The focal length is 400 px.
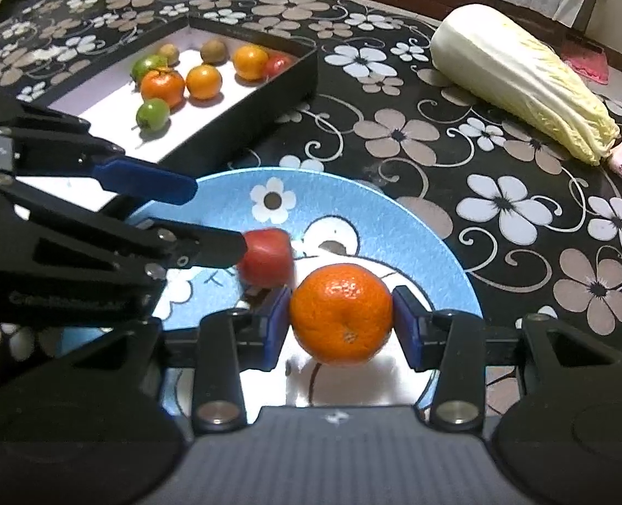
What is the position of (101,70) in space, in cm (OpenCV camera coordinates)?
(-20.4, -16.4, 32.4)

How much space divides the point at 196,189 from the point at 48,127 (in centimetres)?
8.6

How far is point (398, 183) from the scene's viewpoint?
287mm

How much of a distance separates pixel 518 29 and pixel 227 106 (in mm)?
280

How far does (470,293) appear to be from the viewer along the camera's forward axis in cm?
19.3

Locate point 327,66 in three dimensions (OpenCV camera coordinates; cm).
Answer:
(1.5, -18.7, 38.2)

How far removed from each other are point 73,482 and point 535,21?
1818 mm

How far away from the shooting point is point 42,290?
9.2 centimetres

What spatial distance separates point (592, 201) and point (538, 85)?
113mm

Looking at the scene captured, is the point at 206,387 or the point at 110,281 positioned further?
the point at 110,281

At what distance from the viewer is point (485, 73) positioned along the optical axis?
1.054 ft

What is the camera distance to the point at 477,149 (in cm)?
31.5

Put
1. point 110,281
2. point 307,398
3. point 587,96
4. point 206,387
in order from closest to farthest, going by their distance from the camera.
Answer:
point 206,387 → point 110,281 → point 307,398 → point 587,96

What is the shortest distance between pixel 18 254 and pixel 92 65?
12.28 inches

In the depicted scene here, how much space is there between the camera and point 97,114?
0.328 m

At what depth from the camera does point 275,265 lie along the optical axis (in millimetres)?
203

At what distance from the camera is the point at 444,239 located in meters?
0.258

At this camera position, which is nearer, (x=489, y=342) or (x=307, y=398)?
(x=489, y=342)

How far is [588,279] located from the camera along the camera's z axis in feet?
0.783

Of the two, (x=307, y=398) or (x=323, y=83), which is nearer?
(x=307, y=398)

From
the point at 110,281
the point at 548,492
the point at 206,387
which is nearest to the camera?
the point at 548,492

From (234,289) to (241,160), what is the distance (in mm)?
113

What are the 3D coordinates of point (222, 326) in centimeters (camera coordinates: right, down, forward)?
(-2.1, 1.8, 9.5)
